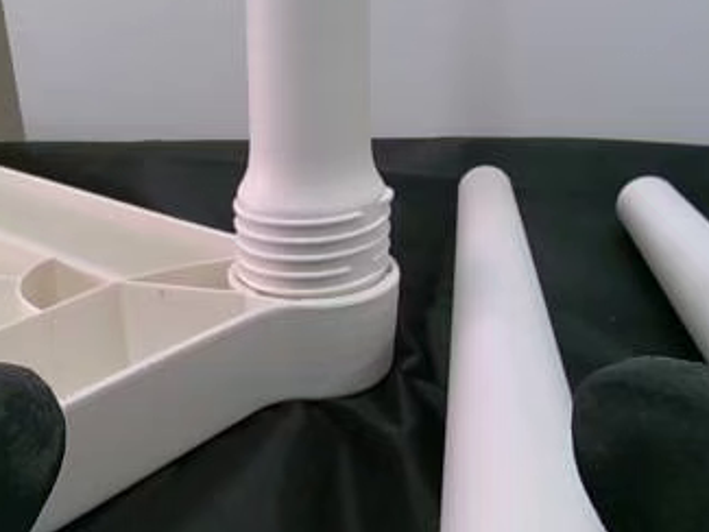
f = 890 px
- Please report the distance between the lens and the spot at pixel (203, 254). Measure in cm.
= 30.1
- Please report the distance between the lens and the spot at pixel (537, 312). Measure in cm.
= 24.3
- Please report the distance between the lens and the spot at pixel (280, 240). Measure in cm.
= 26.0
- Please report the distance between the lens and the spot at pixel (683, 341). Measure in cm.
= 30.6
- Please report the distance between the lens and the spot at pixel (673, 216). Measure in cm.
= 36.4
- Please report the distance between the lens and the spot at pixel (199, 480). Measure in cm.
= 24.1
